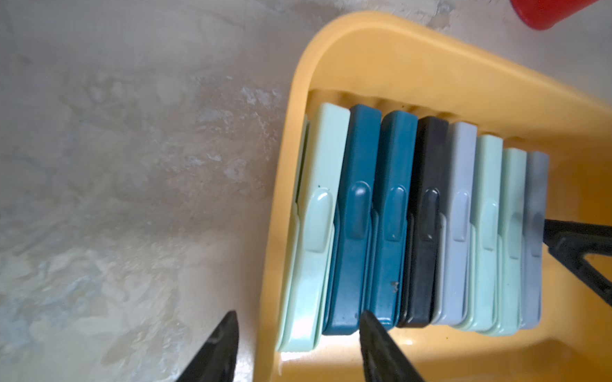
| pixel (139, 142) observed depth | 6 inches |
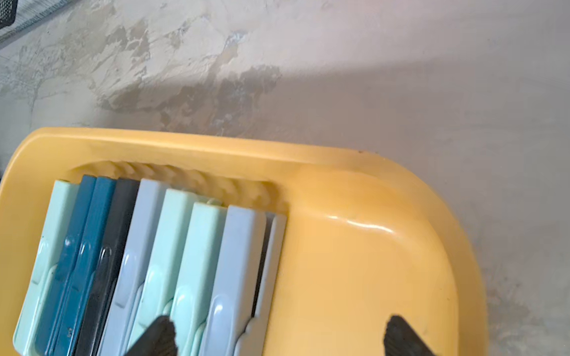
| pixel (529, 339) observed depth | 6 inches |
